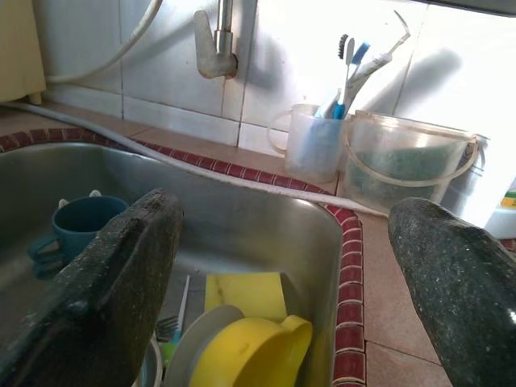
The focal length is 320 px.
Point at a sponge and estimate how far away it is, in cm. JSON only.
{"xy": [246, 294], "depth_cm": 39.4}
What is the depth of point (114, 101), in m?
0.501
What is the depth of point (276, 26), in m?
0.400
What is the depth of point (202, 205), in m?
0.417
